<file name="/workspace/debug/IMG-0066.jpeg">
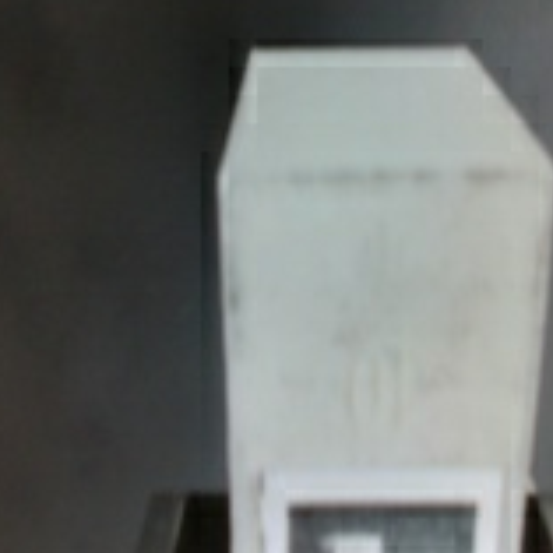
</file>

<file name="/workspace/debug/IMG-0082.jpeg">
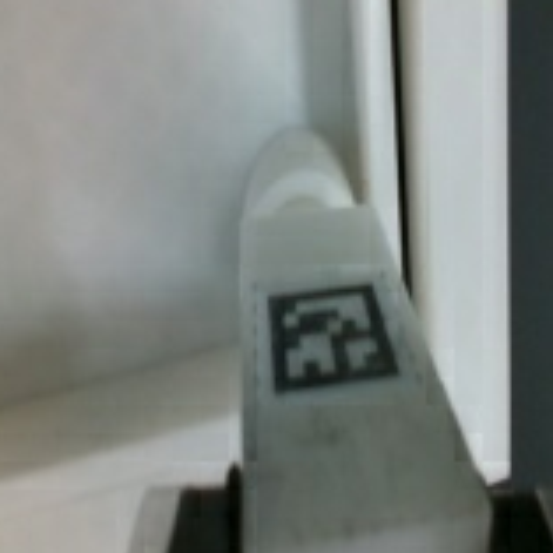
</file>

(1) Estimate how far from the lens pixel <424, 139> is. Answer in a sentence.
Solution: The depth is 136 mm.
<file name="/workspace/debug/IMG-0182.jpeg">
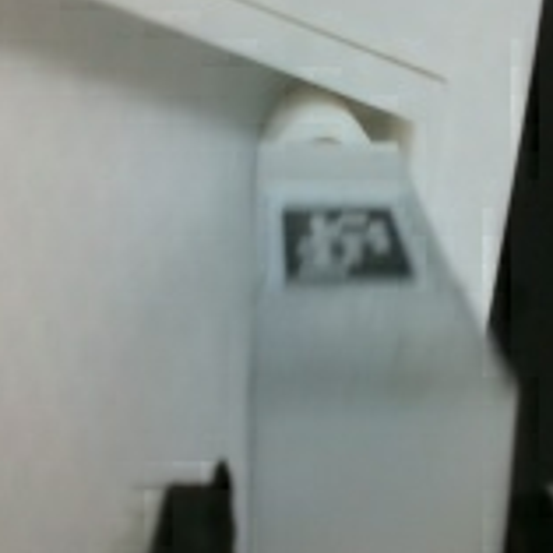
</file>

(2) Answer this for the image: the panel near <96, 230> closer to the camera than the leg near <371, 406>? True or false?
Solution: False
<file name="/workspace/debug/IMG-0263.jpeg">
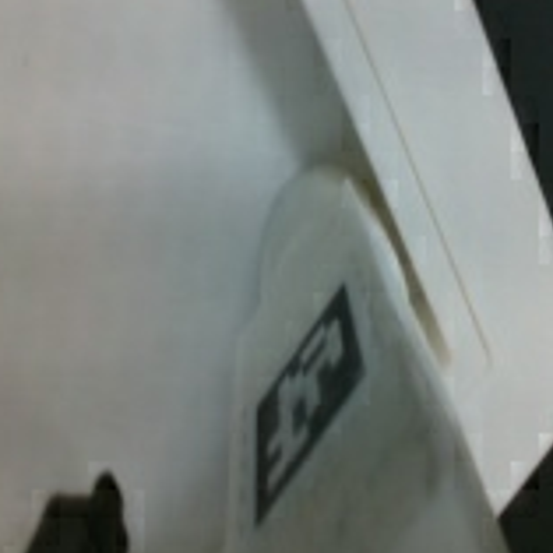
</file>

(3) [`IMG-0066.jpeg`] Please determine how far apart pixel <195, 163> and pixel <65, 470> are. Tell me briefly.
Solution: Roughly 60 mm in a straight line.
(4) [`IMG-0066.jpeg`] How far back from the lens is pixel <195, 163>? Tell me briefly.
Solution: 137 mm, roughly.
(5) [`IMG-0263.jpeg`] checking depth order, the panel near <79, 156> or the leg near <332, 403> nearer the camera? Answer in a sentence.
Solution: The leg is nearer.
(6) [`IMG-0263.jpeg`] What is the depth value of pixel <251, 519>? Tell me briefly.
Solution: Close to 83 mm.
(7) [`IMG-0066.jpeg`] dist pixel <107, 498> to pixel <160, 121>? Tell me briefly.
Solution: About 61 mm, straight-line.
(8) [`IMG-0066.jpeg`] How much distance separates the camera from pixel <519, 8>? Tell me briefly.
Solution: 130 mm from the camera.
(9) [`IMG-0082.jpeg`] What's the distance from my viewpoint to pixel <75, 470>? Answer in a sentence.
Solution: The camera is 156 mm from pixel <75, 470>.
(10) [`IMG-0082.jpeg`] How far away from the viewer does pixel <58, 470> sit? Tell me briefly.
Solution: Roughly 156 mm.
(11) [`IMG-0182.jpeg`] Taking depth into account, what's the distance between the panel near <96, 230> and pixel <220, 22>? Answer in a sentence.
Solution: That's roughly 56 mm.
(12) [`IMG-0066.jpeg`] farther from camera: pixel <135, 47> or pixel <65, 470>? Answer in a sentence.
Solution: I'd go with pixel <65, 470>.
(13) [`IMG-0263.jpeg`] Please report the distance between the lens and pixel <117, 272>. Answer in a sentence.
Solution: Pixel <117, 272> sits about 147 mm away.
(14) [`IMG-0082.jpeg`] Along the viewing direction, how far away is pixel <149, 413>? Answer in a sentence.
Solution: It's about 162 mm away.
